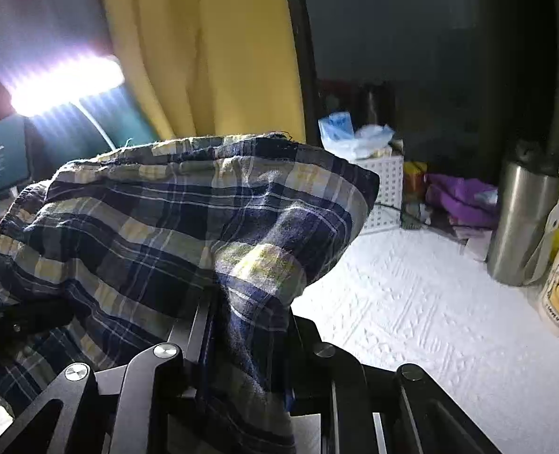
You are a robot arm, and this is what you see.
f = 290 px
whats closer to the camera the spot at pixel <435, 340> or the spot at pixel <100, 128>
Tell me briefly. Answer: Closer: the spot at pixel <435, 340>
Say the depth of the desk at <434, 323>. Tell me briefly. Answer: About 26.6 cm.
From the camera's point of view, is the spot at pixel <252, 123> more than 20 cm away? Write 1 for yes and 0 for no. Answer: 1
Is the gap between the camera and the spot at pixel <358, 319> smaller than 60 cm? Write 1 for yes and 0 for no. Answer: 1
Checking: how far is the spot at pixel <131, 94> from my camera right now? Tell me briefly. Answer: Roughly 32.8 cm.
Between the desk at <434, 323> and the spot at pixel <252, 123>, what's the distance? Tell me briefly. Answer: Around 37.7 cm.
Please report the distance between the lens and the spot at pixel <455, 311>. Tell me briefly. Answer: Somewhere near 27.1 cm.
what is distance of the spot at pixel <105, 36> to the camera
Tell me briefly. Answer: Estimated at 26.5 cm.
